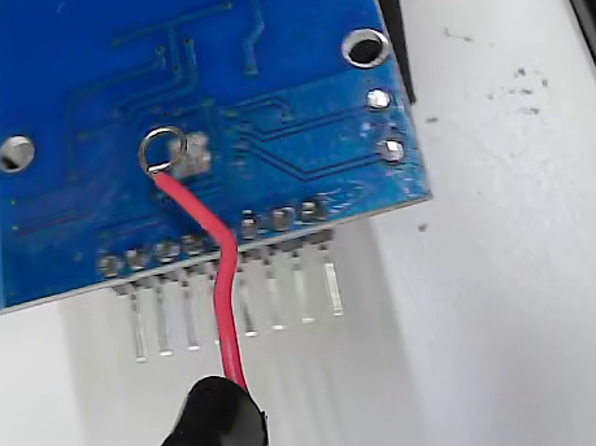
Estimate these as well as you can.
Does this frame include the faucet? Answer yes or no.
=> No.
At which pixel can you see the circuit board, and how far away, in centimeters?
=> 147,14, 17.9 cm
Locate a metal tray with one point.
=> I don't see the metal tray anywhere in the frame.
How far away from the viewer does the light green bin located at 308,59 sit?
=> I can't tell, because I don't see any light green bin.
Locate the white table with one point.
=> 538,327
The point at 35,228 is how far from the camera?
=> 16.6 cm.
